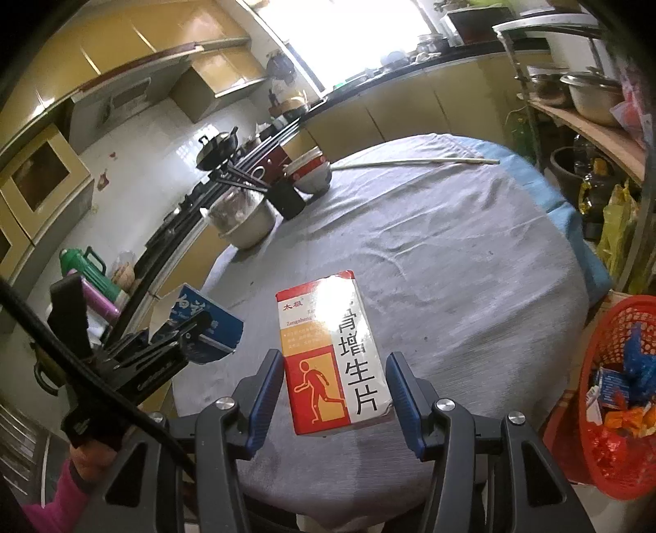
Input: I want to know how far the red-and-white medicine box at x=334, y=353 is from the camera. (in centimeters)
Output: 11.4 cm
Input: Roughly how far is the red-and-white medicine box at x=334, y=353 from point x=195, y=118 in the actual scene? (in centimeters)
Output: 195.0 cm
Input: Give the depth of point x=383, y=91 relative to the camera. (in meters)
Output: 1.113 m
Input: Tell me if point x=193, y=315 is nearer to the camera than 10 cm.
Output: no
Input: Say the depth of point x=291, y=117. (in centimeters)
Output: 159.3 cm
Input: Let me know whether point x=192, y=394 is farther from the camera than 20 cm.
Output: yes
